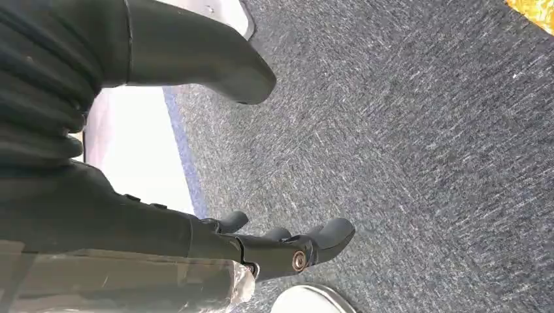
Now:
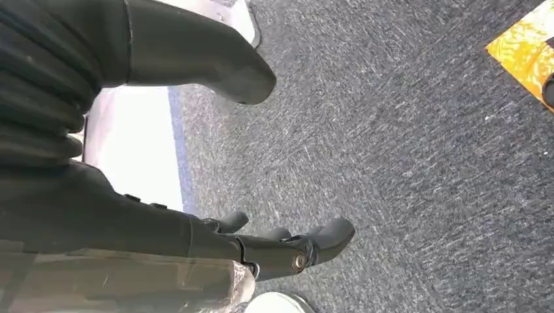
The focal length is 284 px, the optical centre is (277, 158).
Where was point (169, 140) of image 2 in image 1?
[171, 144]
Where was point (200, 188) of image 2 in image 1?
[209, 188]
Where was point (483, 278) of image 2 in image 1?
[529, 247]
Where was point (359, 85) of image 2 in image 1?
[367, 61]
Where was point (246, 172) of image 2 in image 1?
[256, 166]
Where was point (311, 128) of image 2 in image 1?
[320, 112]
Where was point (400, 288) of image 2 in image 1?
[436, 267]
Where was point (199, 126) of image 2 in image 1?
[200, 125]
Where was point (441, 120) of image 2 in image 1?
[463, 86]
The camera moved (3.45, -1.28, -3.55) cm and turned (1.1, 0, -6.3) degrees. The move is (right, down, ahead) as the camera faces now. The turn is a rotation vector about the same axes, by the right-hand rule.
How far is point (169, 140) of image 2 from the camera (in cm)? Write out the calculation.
Match in image 1: (171, 144)
Lens distortion: small
Corrected for the turn = (171, 144) rotated by (-1.1, 0, 6.3) degrees = (173, 138)
Shift in x = 173 - 169 = 4 px, too small to triangulate
Depth by eye ~ 158.1 cm
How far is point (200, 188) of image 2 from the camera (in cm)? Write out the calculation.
Match in image 1: (209, 188)
Lens distortion: small
Corrected for the turn = (209, 188) rotated by (-1.1, 0, 6.3) degrees = (206, 186)
Shift in x = 206 - 200 = 6 px, too small to triangulate
Depth by eye ~ 128.3 cm
